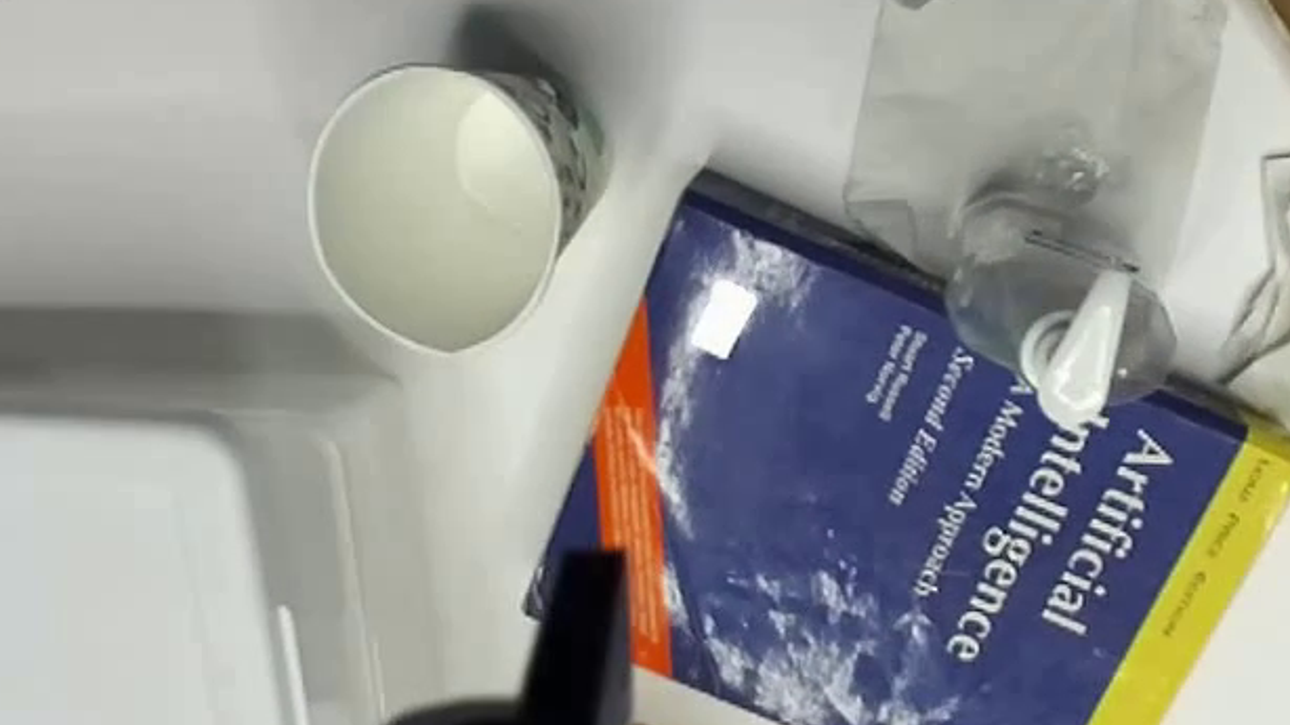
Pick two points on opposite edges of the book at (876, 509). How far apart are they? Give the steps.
Actual span: about 23.8 cm
Edge pixels: (607, 390), (1199, 653)
Span in pixels = sqrt((1199 - 607)^2 + (653 - 390)^2) = 648 px
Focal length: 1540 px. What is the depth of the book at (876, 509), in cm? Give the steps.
Depth = focal length * actual span / span in pixels = 1540 * 23.8 / 648 = 56.6 cm
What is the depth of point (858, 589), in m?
0.581
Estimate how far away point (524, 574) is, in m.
0.648
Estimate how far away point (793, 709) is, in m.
0.604
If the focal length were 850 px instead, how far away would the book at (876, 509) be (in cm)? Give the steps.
Depth = focal length * actual span / span in pixels = 850 * 23.8 / 648 = 31.2 cm
